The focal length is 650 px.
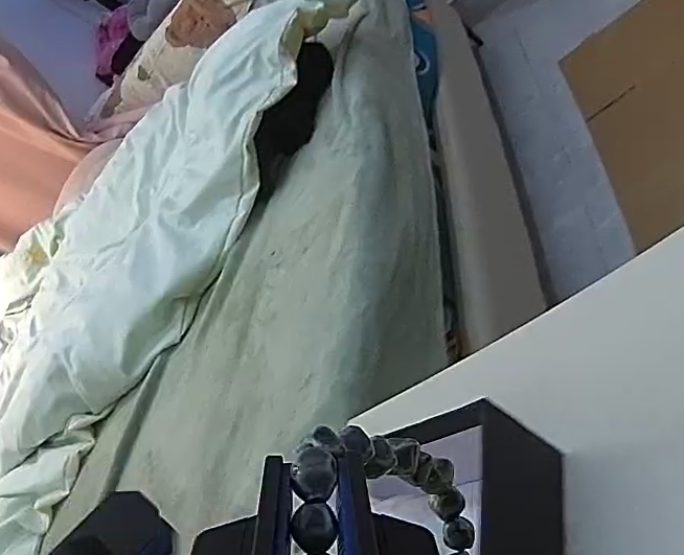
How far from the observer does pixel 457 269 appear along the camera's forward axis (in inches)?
28.00

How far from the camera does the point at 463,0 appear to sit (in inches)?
64.72

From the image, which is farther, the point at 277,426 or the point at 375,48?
the point at 375,48

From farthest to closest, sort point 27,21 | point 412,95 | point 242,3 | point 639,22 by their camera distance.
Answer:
point 27,21 > point 242,3 > point 639,22 > point 412,95

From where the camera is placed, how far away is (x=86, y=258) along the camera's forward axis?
4.086 ft

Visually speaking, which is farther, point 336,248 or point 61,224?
point 61,224

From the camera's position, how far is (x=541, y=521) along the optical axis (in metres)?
0.23

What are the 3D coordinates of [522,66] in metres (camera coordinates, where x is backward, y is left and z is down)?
(-1.408, -0.423, -0.494)

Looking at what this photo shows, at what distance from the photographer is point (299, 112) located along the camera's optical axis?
2.660 ft

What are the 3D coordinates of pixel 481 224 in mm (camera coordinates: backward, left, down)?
(-786, -173, -67)

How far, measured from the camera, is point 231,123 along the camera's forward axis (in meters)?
0.80

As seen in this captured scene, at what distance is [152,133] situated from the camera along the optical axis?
1.30 m

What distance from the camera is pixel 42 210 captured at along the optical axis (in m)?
2.19

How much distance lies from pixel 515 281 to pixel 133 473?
50.1 centimetres

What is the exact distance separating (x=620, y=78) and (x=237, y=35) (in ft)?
2.35

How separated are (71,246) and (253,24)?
2.260ft

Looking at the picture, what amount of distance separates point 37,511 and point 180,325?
389 mm
